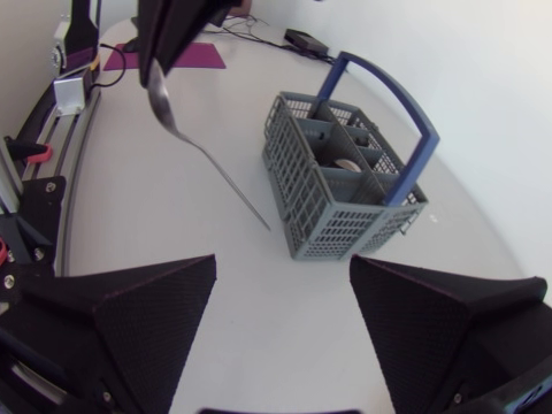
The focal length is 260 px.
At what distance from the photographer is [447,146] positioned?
65.7 centimetres

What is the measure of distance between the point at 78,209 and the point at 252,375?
0.29 m

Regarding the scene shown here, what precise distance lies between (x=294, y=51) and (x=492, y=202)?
0.94 metres

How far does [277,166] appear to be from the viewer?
0.36 m

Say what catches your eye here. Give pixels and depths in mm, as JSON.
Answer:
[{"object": "metal spoon", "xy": [211, 161], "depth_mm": 396}, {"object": "blue handle", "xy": [399, 90], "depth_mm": 224}, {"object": "grey cutlery basket", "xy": [345, 225], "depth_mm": 271}]

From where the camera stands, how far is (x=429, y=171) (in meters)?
0.60

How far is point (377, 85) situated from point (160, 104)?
0.97m

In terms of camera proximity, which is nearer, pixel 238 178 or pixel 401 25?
pixel 238 178

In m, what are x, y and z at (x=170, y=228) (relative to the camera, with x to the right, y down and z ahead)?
(-0.129, 0.027, 0.302)

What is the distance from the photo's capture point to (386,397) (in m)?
0.23

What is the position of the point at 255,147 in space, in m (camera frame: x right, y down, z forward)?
(-0.036, -0.104, 0.451)

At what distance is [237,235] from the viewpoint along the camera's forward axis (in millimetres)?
325

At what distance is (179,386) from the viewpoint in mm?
192

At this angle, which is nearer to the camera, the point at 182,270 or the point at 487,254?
the point at 182,270

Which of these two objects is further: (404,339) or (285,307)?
(285,307)

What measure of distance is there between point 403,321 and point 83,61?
0.49 m

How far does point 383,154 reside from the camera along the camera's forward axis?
13.83 inches

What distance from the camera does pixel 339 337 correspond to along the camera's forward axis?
26.9 cm
